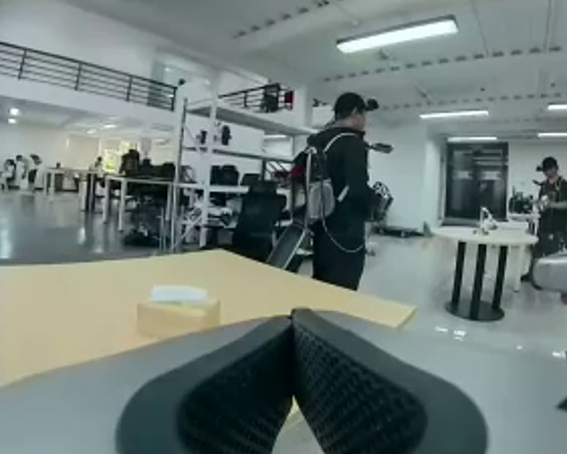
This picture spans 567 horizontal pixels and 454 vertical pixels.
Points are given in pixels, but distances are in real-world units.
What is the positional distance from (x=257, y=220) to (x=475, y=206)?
4848 millimetres

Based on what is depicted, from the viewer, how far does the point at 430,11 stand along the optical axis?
2227 mm

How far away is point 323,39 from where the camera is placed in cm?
299.3

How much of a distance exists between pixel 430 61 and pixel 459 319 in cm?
307.7

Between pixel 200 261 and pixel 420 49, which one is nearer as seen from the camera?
pixel 200 261

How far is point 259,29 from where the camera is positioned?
112.34 inches

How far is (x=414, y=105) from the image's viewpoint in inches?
193.25

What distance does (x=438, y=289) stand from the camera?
3238mm

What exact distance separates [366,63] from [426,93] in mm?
1601

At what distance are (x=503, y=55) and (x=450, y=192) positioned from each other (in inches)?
126.33

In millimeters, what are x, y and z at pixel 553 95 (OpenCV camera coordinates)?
(4539, -1986, 3741)

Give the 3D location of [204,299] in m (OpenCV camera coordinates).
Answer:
(-0.175, 0.166, 0.679)

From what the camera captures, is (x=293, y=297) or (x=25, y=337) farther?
(x=293, y=297)

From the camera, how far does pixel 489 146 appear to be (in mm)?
5105

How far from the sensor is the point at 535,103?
13.387ft

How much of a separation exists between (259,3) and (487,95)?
165.29 inches

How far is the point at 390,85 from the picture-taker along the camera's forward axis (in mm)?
4295

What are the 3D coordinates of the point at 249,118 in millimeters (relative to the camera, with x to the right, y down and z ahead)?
(-375, -1168, 3114)

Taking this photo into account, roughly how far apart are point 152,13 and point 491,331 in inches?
163.19

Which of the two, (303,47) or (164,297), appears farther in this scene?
(303,47)

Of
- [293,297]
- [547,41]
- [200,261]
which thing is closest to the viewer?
[293,297]

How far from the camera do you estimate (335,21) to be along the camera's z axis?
235.0 centimetres

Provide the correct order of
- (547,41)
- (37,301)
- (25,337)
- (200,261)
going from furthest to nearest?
1. (547,41)
2. (200,261)
3. (37,301)
4. (25,337)
